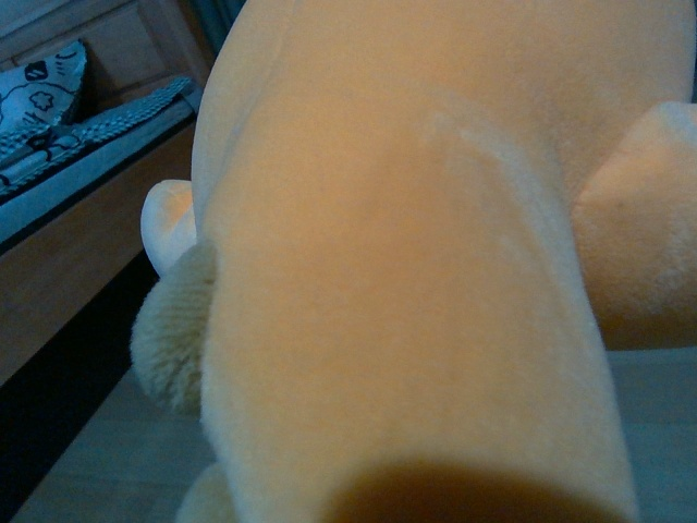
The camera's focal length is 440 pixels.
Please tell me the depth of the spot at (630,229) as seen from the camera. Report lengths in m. 0.078 m.
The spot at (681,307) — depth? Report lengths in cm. 7.7 cm.
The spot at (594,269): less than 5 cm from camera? No.
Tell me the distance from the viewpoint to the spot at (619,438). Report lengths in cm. 6.2 cm.
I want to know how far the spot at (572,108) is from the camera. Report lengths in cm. 7.6 cm.
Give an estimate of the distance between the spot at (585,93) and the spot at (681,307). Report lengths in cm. 4.2 cm.
